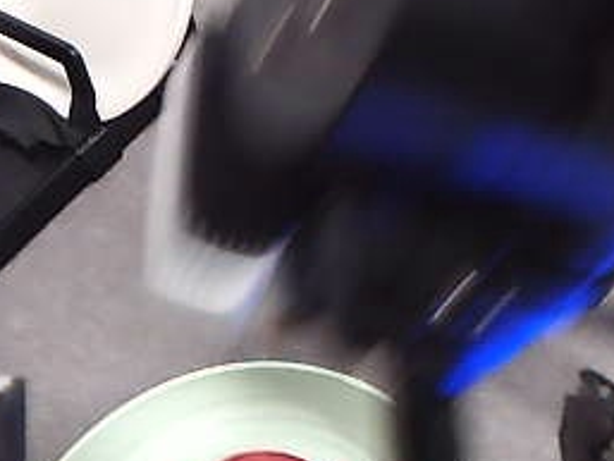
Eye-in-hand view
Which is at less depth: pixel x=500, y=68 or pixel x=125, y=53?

pixel x=500, y=68

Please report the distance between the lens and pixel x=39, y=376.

53.1 cm

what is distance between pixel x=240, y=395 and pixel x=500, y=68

31.6 cm

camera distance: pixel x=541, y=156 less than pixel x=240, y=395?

yes

